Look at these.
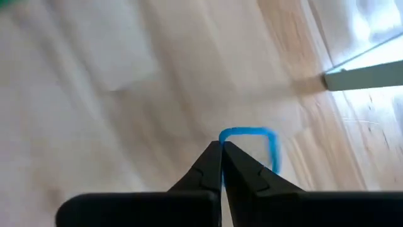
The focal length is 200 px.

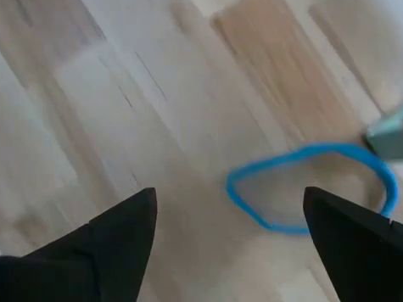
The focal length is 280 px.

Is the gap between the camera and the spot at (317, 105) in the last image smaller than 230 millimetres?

Yes

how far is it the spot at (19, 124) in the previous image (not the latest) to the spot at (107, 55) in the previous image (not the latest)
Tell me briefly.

About 63 millimetres apart.

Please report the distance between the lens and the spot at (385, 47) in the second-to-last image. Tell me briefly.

Estimated at 185 millimetres.

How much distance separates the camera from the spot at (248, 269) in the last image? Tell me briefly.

The depth is 121 millimetres.

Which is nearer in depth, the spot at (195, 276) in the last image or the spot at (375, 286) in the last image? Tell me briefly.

I'd say the spot at (375, 286) in the last image.

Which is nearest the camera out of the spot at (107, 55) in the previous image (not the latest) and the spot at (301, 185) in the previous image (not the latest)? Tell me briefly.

The spot at (107, 55) in the previous image (not the latest).

